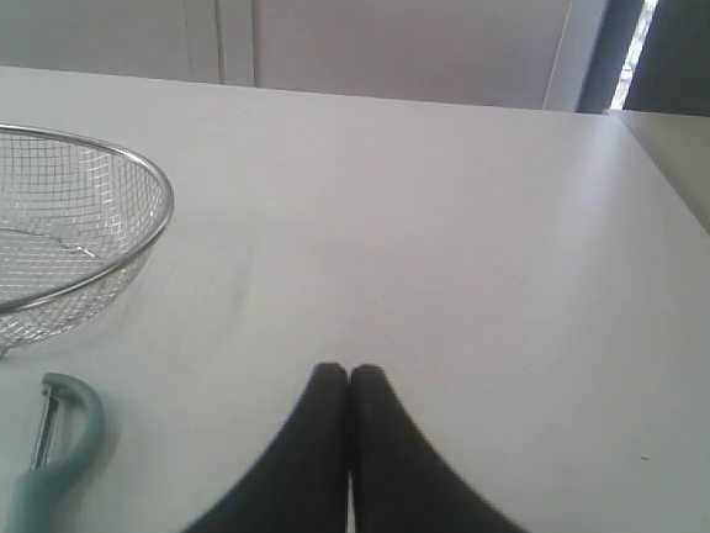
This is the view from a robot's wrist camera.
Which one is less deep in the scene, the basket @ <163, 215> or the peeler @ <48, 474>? The peeler
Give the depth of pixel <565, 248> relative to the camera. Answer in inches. About 18.8 in
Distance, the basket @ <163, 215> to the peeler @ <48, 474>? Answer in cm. About 14.8 cm
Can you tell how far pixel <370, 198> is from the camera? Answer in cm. About 51.9 cm
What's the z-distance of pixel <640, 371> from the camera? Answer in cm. About 37.1 cm
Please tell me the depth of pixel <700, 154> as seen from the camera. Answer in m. About 0.644 m
